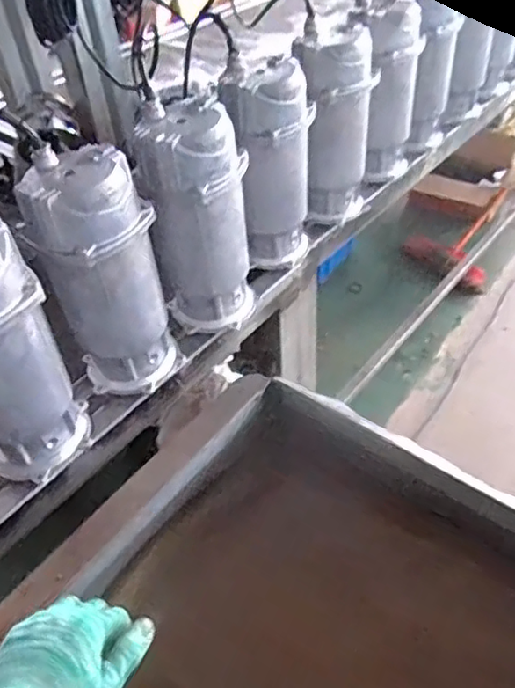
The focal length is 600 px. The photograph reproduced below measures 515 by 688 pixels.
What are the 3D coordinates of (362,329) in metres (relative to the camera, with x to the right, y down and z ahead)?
(0.362, -0.050, 2.054)

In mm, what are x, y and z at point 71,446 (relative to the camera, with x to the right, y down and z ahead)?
(-228, 125, 733)

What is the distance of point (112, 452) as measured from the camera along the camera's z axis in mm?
791

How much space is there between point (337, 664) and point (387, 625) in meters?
0.079

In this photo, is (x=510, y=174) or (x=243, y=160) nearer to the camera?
(x=243, y=160)

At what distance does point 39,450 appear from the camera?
0.710 m

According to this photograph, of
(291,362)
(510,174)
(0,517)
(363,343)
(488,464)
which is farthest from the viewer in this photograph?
(510,174)

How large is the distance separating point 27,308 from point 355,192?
2.172 ft

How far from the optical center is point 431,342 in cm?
200.7

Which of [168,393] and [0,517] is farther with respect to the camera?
[168,393]

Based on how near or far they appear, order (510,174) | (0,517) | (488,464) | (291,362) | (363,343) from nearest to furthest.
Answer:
(0,517)
(291,362)
(488,464)
(363,343)
(510,174)

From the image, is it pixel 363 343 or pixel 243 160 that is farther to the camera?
pixel 363 343

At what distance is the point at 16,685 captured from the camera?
0.481m

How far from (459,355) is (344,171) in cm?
113.0

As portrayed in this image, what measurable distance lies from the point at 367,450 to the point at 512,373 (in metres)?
1.327

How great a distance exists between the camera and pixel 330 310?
7.292 ft

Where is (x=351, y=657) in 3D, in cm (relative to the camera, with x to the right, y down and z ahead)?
(11.7, 39.1, 74.6)

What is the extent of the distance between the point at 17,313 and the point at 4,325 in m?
0.016

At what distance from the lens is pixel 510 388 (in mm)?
1916

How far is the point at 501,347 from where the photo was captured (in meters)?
2.000

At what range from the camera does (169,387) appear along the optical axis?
0.826 metres

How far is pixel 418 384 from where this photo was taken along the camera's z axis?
1936 millimetres

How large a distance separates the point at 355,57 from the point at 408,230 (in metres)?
1.825
